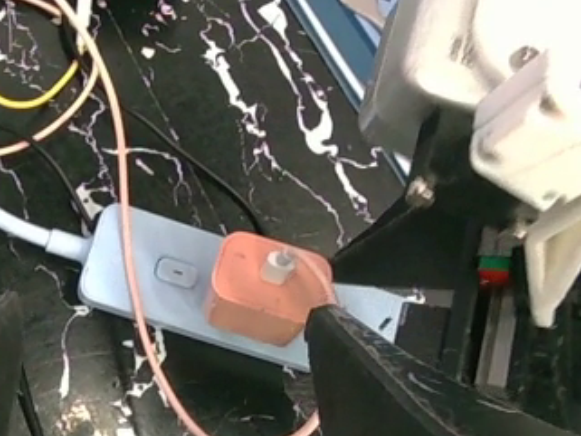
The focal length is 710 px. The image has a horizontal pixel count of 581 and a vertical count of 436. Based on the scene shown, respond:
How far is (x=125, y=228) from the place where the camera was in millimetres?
290

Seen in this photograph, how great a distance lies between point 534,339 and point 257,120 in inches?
8.68

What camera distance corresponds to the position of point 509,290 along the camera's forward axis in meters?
0.19

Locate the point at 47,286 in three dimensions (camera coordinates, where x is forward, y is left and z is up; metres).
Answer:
(0.302, 0.108, -0.031)

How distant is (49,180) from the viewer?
0.32m

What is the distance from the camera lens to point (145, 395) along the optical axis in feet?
1.00

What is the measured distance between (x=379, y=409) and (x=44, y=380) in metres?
0.22

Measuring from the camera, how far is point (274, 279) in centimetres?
25.7

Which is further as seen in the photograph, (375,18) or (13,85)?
(375,18)

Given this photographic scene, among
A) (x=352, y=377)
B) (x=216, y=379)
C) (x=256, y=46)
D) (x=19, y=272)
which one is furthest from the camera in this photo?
(x=256, y=46)

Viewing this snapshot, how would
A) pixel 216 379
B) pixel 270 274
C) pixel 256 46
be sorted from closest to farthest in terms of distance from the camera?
pixel 270 274 → pixel 216 379 → pixel 256 46

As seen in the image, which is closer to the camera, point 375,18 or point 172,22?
point 172,22

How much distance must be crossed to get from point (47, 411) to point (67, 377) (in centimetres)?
1.7

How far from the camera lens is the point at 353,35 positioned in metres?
0.42

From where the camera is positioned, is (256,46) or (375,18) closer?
(256,46)

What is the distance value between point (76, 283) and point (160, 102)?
0.10m

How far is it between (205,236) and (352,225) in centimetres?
9.7

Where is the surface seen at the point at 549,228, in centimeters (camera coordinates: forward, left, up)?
(17.2, -5.8, -0.3)

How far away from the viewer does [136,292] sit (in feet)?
0.94

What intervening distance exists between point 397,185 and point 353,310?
0.10 meters

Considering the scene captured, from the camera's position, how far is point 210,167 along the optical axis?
13.98 inches

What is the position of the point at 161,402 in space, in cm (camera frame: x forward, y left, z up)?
(30.7, 5.7, -8.2)

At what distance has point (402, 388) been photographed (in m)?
0.10
